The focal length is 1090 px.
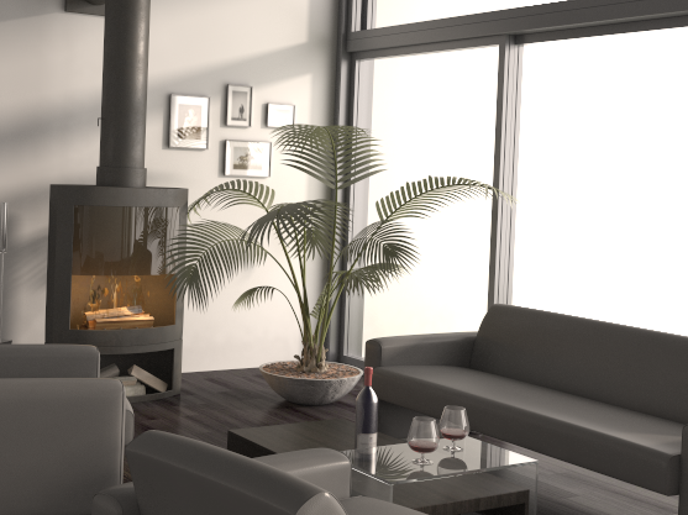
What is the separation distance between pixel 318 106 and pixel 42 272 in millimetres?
2281

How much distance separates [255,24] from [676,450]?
4.35 m

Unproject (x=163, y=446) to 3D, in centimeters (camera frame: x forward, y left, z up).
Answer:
(266, 44, -46)

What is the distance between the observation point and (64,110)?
6.63 meters

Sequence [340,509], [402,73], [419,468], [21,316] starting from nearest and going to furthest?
1. [340,509]
2. [419,468]
3. [21,316]
4. [402,73]

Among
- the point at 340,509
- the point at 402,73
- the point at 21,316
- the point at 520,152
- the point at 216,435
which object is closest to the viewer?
the point at 340,509

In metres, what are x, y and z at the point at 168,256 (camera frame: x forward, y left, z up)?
(6.37, 1.03, 0.01)

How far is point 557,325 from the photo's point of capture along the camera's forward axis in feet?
17.9

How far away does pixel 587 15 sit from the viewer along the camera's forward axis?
5835mm

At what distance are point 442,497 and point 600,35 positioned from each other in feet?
9.96

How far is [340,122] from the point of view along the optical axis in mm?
7695

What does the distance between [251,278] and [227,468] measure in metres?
5.04

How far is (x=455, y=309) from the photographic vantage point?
8.57m

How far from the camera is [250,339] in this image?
7546 millimetres

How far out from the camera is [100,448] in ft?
13.6

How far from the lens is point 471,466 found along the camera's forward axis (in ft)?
13.1

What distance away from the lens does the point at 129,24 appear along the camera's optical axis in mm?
6136

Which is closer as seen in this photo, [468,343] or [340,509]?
[340,509]

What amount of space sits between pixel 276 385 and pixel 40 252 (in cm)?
167

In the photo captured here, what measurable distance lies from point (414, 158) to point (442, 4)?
120 cm

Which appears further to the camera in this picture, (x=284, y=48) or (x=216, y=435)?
(x=284, y=48)

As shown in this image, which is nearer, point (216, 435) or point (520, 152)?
point (216, 435)

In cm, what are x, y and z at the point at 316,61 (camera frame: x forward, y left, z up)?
(765, 19, 138)
